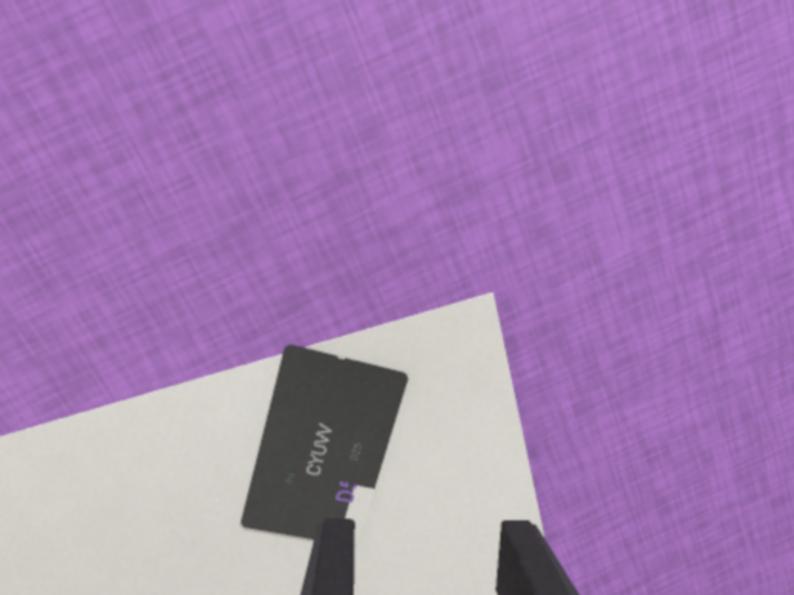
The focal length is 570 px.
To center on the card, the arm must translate left.
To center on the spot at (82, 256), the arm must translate left.
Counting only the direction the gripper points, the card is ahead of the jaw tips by 91 mm.
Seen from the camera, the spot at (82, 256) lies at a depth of 213 mm.
